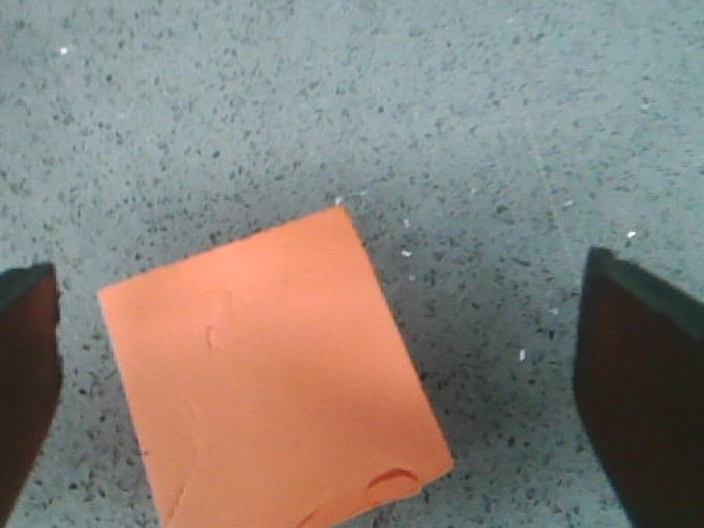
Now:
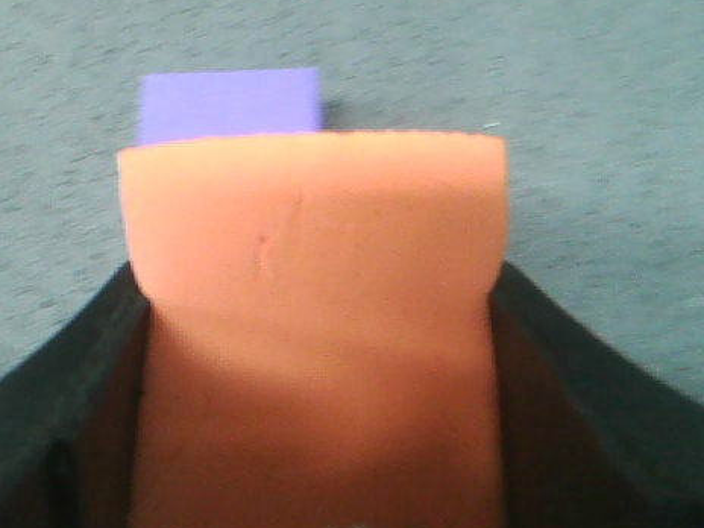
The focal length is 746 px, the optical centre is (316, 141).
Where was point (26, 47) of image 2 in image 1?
out of view
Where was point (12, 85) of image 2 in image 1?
out of view
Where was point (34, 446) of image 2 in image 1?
on the gripper
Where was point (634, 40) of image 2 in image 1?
out of view
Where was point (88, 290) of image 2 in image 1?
out of view
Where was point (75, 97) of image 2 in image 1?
out of view
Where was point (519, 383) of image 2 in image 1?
on the gripper
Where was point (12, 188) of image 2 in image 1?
out of view
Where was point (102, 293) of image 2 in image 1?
on the gripper
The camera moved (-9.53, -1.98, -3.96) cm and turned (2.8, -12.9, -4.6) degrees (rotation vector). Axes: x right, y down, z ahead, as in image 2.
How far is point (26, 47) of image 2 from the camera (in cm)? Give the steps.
In image 1: out of view, so can't triangulate
Depth by eye ≈ 34.2 cm
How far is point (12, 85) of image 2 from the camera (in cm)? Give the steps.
In image 1: out of view, so can't triangulate
Depth by eye ≈ 33.3 cm
